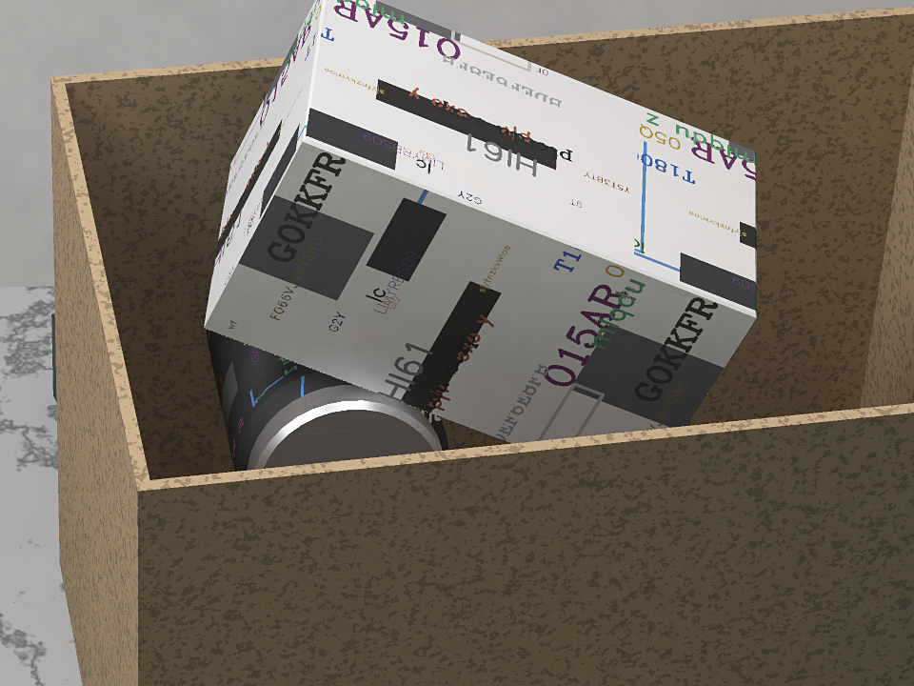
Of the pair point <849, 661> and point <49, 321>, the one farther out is point <49, 321>.
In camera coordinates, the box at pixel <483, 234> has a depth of 1.20 m.
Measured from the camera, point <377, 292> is 1.22 m away.
